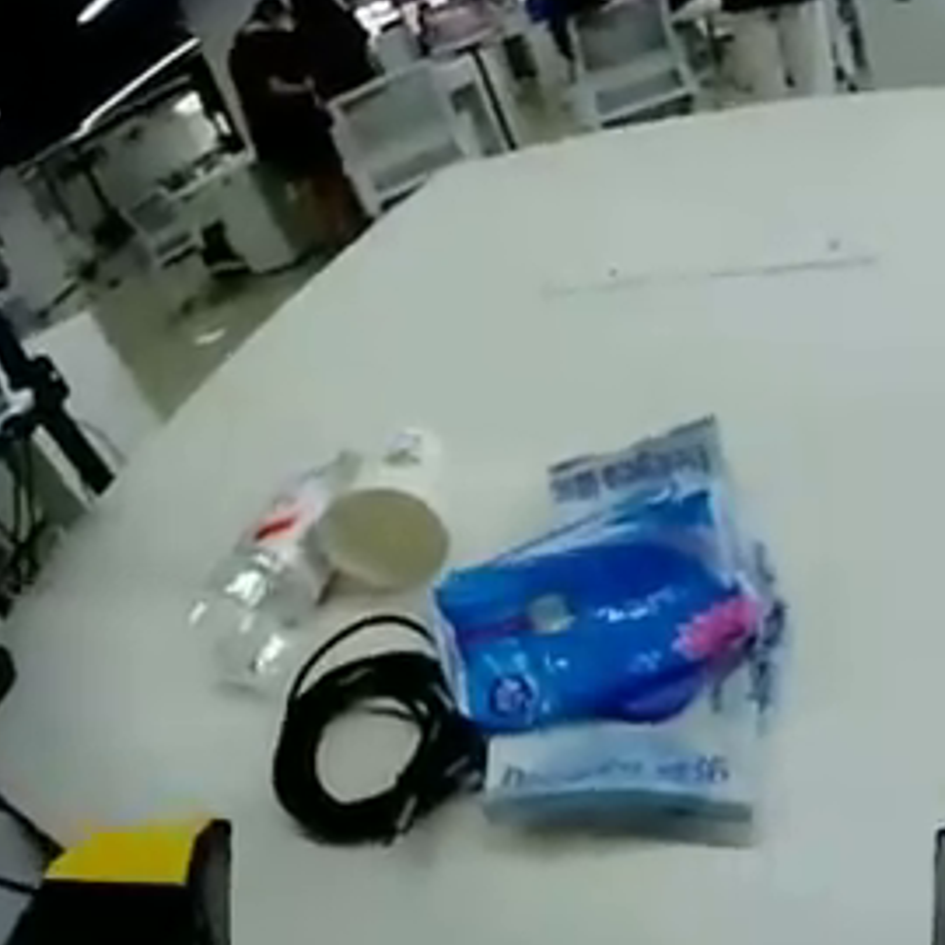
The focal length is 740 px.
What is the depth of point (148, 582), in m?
0.515
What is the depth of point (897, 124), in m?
0.767
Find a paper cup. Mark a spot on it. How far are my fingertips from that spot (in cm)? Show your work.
Where the fingertips would meet: pixel (637, 812), depth ≈ 12.8 cm
Paper cup: pixel (379, 533), depth ≈ 39.2 cm
Ahead = object depth - fingertip depth = 39.2 - 12.8 = 26.4 cm
Right of the fingertips ≈ -11.8 cm
Down from the fingertips ≈ -4.3 cm
Distance = √(ahead² + right² + down²) = √(26.4² + (-11.8)² + (-4.3)²) = 29.2 cm
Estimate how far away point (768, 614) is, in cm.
30.8
